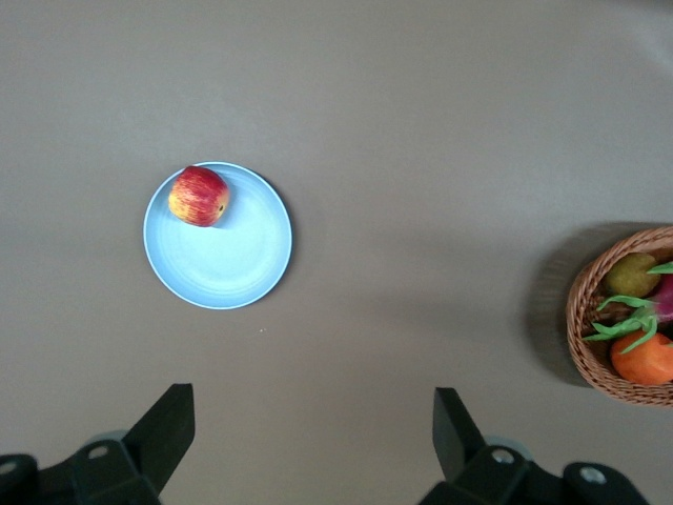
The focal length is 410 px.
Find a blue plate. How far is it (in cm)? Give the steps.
Pixel: (223, 265)
Endpoints: (144, 235), (290, 235)
Apparent size = 290 − 144 = 146 px
Real size ≈ 19.9 cm
Distance from the camera = focal length × real size ÷ apparent size = 410 × 19.9 ÷ 146 = 55.9 cm
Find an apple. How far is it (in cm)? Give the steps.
Pixel: (200, 194)
Endpoints: (186, 222), (212, 171)
Apparent size = √((212 − 186)² + (222 − 171)²) = 57 px
Real size ≈ 7.2 cm
Distance from the camera = focal length × real size ÷ apparent size = 410 × 7.2 ÷ 57 = 51.8 cm
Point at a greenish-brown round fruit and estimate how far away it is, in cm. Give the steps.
Pixel: (629, 279)
Endpoints: (618, 260), (649, 292)
Apparent size = √((649 − 618)² + (292 − 260)²) = 45 px
Real size ≈ 5.5 cm
Distance from the camera = focal length × real size ÷ apparent size = 410 × 5.5 ÷ 45 = 50.1 cm
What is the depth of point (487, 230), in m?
0.57
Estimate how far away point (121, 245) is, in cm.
57.5
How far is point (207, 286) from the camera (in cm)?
57.6
